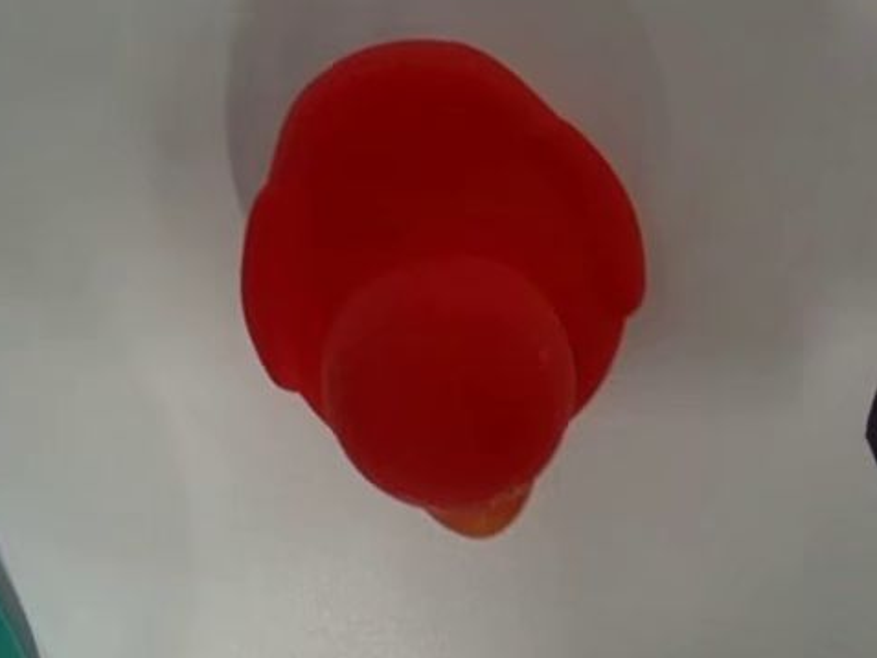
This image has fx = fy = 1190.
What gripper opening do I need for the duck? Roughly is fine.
About 4cm.
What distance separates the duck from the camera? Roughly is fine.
Maybe 12cm.
